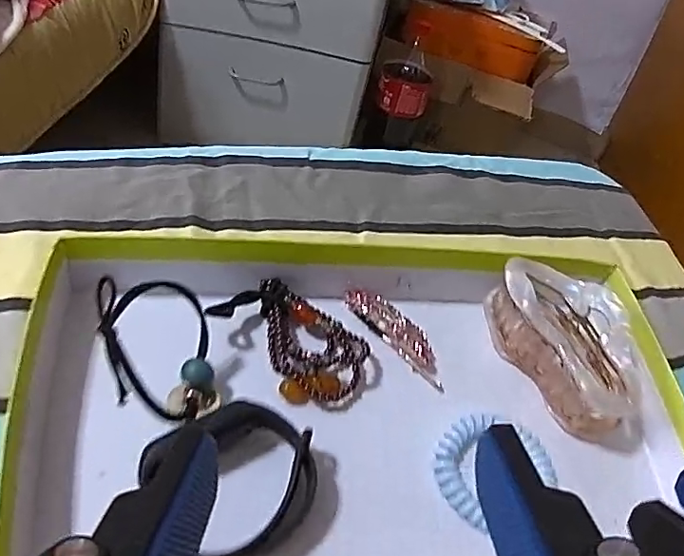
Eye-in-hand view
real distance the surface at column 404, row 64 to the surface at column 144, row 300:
94.9 cm
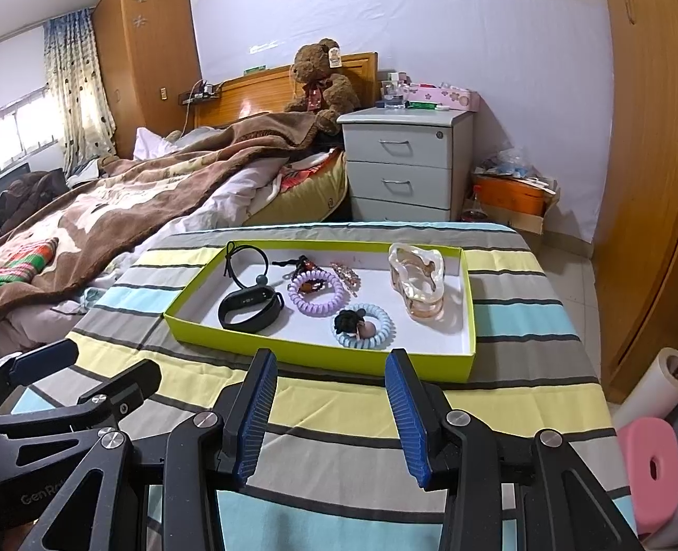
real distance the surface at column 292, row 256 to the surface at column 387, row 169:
78.4 cm
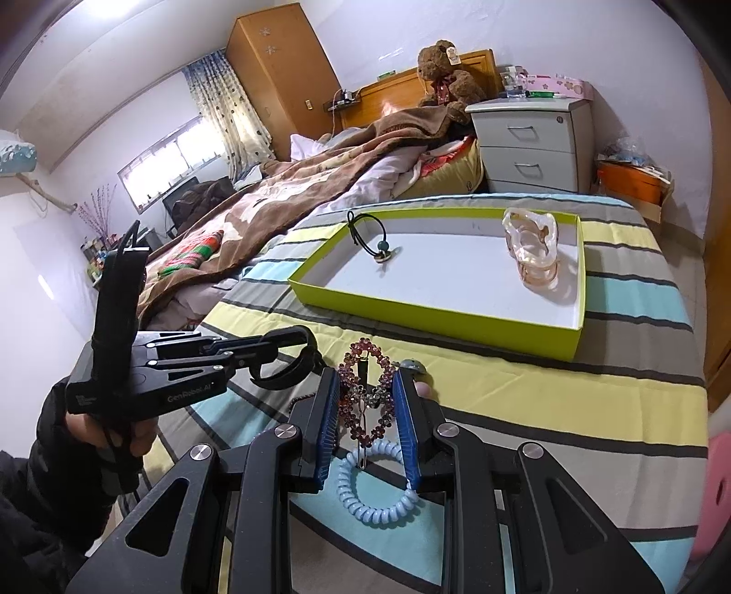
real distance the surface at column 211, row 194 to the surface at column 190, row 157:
61.5 cm
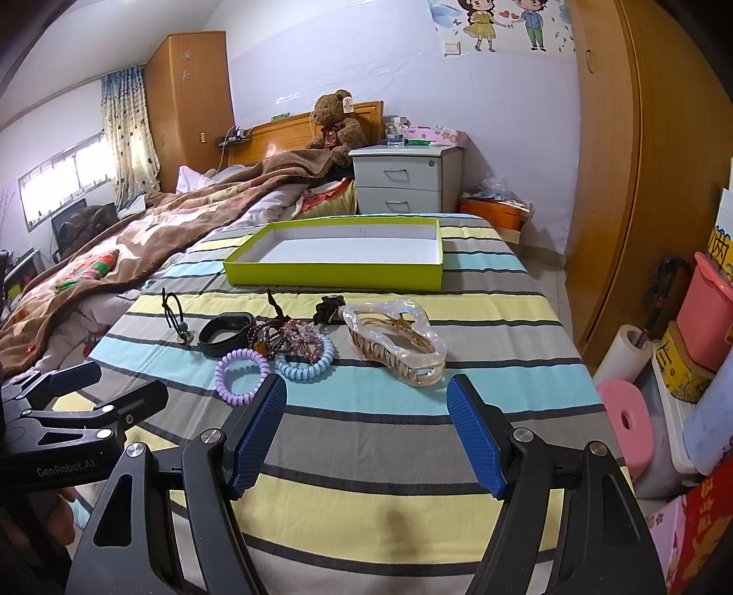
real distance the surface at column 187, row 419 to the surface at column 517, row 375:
27.2 cm
